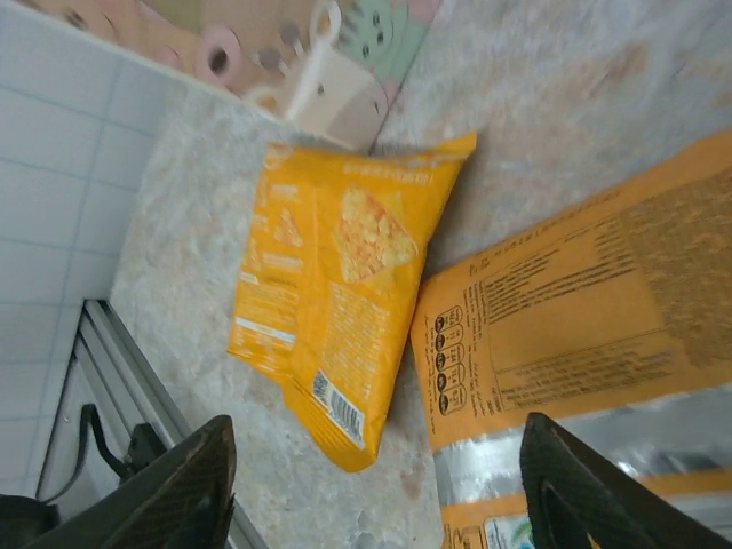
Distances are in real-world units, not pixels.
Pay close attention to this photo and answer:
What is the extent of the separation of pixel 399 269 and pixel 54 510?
0.834 ft

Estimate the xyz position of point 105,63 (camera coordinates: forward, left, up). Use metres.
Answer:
(0.439, 0.262, 0.210)

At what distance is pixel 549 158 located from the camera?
0.550 feet

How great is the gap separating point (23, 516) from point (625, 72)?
13.88 inches

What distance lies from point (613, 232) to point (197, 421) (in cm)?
29.9

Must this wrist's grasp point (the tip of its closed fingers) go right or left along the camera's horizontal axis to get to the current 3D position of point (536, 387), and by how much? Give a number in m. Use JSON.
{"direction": "right", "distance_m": 0.046}

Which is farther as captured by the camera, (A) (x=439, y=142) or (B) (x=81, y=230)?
(B) (x=81, y=230)

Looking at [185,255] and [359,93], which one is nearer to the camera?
[359,93]

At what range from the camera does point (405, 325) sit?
0.592ft

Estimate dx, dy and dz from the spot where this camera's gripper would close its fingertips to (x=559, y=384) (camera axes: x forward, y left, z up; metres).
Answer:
(0.031, -0.051, 0.004)

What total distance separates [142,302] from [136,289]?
19 mm

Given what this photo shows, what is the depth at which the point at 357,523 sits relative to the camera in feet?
0.69

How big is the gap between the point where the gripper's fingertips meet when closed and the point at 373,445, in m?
0.10

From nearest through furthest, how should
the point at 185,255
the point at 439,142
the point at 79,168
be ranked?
the point at 439,142 < the point at 185,255 < the point at 79,168

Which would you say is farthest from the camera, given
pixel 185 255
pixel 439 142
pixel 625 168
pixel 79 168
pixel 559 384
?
pixel 79 168

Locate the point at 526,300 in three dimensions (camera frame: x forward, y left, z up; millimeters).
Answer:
(139, -49, -8)

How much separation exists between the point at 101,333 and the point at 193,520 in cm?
47.2

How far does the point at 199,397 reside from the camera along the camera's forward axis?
32.2 centimetres

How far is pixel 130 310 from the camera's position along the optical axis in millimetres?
425

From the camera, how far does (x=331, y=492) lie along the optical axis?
0.23 m

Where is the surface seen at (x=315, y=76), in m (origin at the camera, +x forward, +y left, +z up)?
(0.186, 0.023, 0.083)

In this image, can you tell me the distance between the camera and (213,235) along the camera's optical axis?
13.10 inches

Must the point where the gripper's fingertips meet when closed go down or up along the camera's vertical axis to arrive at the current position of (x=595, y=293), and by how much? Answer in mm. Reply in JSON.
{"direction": "up", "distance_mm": 30}

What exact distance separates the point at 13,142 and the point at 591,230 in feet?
1.65

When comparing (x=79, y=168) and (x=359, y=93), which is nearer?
(x=359, y=93)

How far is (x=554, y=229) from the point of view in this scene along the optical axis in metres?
0.14

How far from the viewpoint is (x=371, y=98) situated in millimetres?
211
